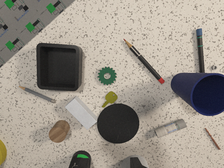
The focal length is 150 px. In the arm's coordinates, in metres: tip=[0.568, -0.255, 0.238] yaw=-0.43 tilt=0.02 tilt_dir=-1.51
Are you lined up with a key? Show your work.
Key: at (110, 98)
Going straight down, the gripper lands at: (108, 102)
Error right in the picture ≈ 0.004 m
Error up in the picture ≈ 0.010 m
Picture right, in the arm's axes = (cos(yaw), sin(yaw)) = (cos(-0.43), sin(-0.43)) = (0.909, -0.417)
Picture up, in the arm's axes = (-sin(yaw), cos(yaw)) = (0.417, 0.909)
Move = error right * picture right + error up * picture up = 0.004 * (0.909, -0.417) + 0.010 * (0.417, 0.909) = (0.008, 0.007) m
Target = tip + move = (0.568, -0.255) + (0.008, 0.007) = (0.576, -0.248) m
Length of the move = sqrt(0.008^2 + 0.007^2) = 0.011 m
Lined up (within 0.02 m)? 0.011 < 0.02, so yes
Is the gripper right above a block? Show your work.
Block: at (81, 112)
Going straight down, the gripper lands at: (108, 102)
Error right in the picture ≈ -0.058 m
Error up in the picture ≈ -0.016 m
Picture right, in the arm's axes = (cos(yaw), sin(yaw)) = (cos(-0.43), sin(-0.43)) = (0.909, -0.417)
Picture up, in the arm's axes = (-sin(yaw), cos(yaw)) = (0.417, 0.909)
Move = error right * picture right + error up * picture up = -0.058 * (0.909, -0.417) + (-0.016) * (0.417, 0.909) = (-0.059, 0.010) m
Target = tip + move = (0.568, -0.255) + (-0.059, 0.010) = (0.509, -0.245) m
Length of the move = sqrt((-0.059)^2 + 0.010^2) = 0.060 m
Lined up (within 0.02 m)? 0.060 >= 0.02, so no
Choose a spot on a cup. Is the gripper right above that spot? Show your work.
Cup: at (202, 92)
Going straight down, the gripper lands at: (108, 102)
Error right in the picture ≈ 0.191 m
Error up in the picture ≈ 0.032 m
Picture right, in the arm's axes = (cos(yaw), sin(yaw)) = (cos(-0.43), sin(-0.43)) = (0.909, -0.417)
Picture up, in the arm's axes = (-sin(yaw), cos(yaw)) = (0.417, 0.909)
Move = error right * picture right + error up * picture up = 0.191 * (0.909, -0.417) + 0.032 * (0.417, 0.909) = (0.187, -0.051) m
Target = tip + move = (0.568, -0.255) + (0.187, -0.051) = (0.755, -0.306) m
Length of the move = sqrt(0.187^2 + (-0.051)^2) = 0.194 m
Lined up (within 0.02 m)? 0.194 >= 0.02, so no
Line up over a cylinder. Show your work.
Cylinder: at (59, 131)
Going straight down, the gripper lands at: (108, 102)
Error right in the picture ≈ -0.105 m
Error up in the picture ≈ -0.052 m
Picture right, in the arm's axes = (cos(yaw), sin(yaw)) = (cos(-0.43), sin(-0.43)) = (0.909, -0.417)
Picture up, in the arm's axes = (-sin(yaw), cos(yaw)) = (0.417, 0.909)
Move = error right * picture right + error up * picture up = -0.105 * (0.909, -0.417) + (-0.052) * (0.417, 0.909) = (-0.117, -0.003) m
Target = tip + move = (0.568, -0.255) + (-0.117, -0.003) = (0.451, -0.258) m
Length of the move = sqrt((-0.117)^2 + (-0.003)^2) = 0.117 m
Lined up to begin with (within 0.02 m)? 0.117 >= 0.02, so no
